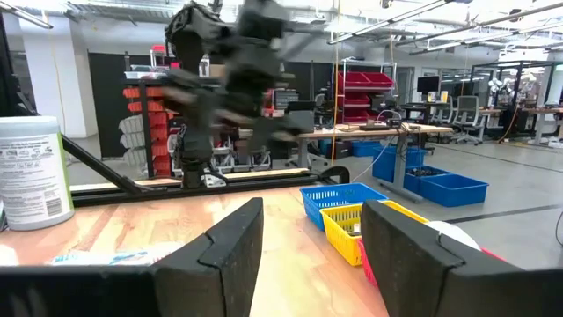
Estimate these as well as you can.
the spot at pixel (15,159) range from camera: 0.50 m
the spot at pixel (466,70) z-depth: 5.46 m
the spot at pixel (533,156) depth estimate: 4.72 m
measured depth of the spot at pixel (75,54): 4.27 m
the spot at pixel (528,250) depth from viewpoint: 1.98 m
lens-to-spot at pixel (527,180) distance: 3.50 m
